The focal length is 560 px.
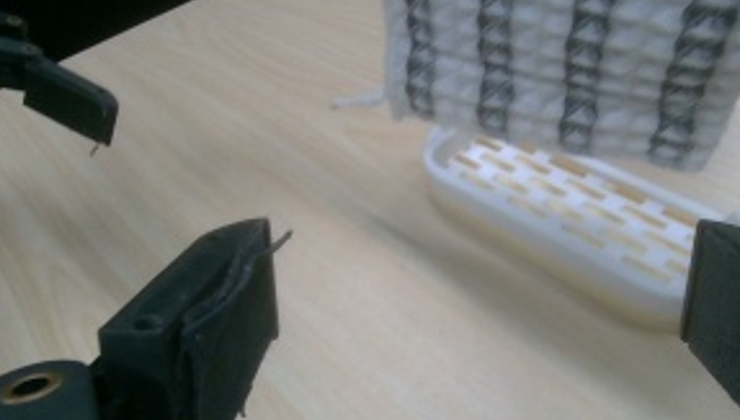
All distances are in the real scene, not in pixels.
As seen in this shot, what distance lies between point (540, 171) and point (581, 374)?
11.0 centimetres

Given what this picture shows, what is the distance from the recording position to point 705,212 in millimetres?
242

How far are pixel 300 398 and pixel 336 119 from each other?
192 mm

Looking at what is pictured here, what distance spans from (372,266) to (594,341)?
109 mm

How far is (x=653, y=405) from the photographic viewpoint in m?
0.202

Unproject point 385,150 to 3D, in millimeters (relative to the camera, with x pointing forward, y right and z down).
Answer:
(338, 10, -36)

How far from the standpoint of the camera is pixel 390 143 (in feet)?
1.124

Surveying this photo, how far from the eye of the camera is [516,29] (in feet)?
0.630

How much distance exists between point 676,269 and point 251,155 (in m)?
0.251

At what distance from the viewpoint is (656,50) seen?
166 millimetres

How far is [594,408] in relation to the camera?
0.675 feet

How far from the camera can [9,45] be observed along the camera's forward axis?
258 mm

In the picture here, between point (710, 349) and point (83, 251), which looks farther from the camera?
point (83, 251)

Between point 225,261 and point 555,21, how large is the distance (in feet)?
0.478

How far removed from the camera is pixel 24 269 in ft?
1.072

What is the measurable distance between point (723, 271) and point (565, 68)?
12.7 cm

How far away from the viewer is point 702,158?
0.195m

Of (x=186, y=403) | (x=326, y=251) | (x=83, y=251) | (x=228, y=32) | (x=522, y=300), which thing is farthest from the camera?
(x=228, y=32)

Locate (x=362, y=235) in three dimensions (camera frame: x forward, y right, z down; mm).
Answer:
(293, -3, 13)

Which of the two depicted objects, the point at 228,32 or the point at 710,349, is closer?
the point at 710,349

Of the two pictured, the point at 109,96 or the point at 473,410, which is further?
the point at 109,96

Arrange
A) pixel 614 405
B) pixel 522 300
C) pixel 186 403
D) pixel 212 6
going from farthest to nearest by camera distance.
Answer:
pixel 212 6 > pixel 522 300 > pixel 614 405 > pixel 186 403

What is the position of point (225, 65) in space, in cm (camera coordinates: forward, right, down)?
(44.7, -11.0, -11.2)
